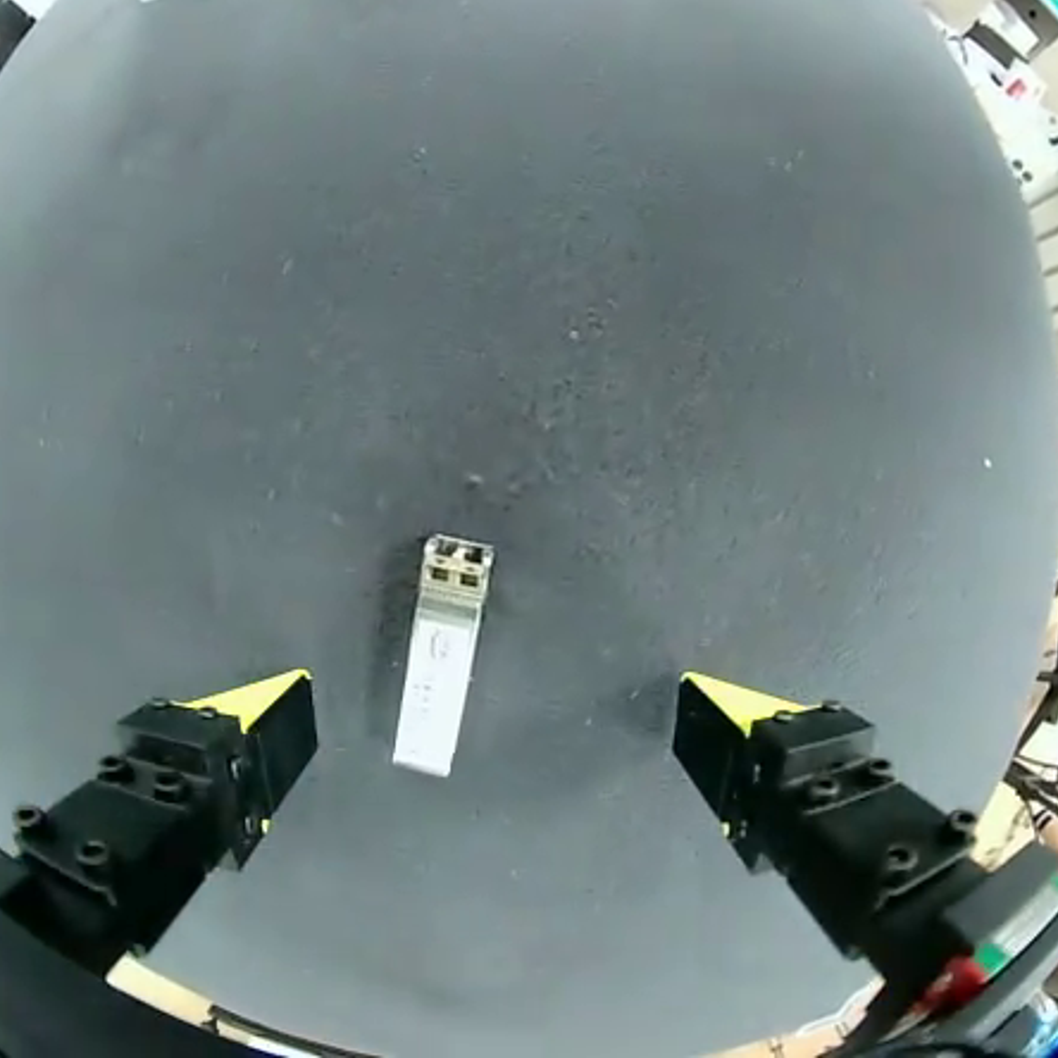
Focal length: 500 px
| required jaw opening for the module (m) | 0.013 |
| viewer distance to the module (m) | 0.100 |
